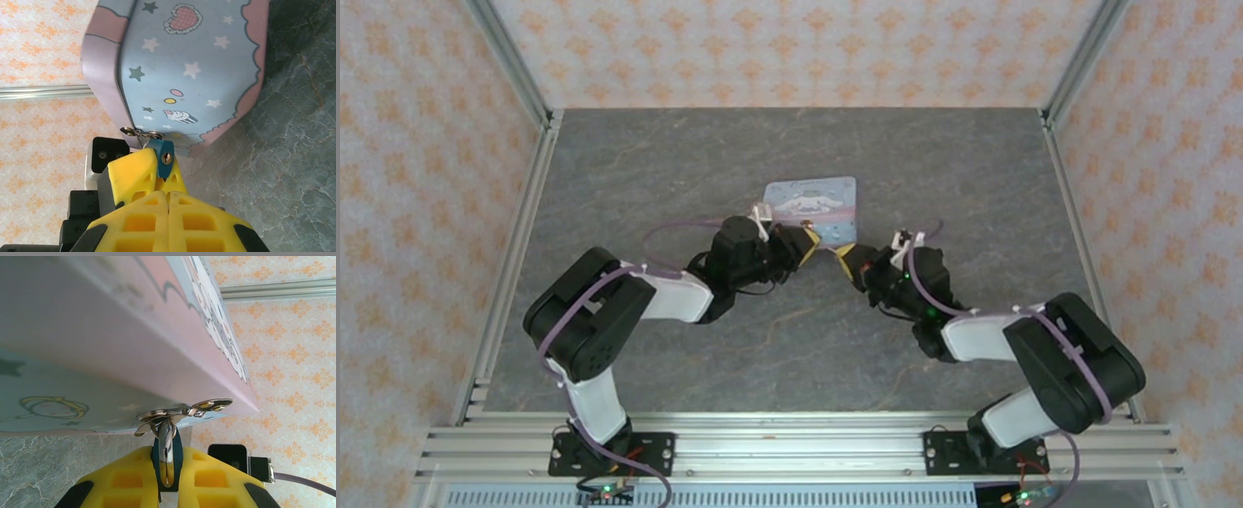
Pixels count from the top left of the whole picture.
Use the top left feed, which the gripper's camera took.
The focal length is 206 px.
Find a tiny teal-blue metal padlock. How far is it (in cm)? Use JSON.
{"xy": [164, 153], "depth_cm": 13.5}
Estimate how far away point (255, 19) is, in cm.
8.0
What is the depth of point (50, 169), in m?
0.709
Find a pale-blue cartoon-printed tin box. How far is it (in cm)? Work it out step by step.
Location: (199, 62)
Endpoints: (85, 78), (263, 78)
Size in the image = 263 - 85 = 178 px
Real size ≈ 7.2 cm
Distance from the camera = focal length * real size / size in the image = 206 * 7.2 / 178 = 8.3 cm
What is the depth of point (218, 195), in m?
0.280
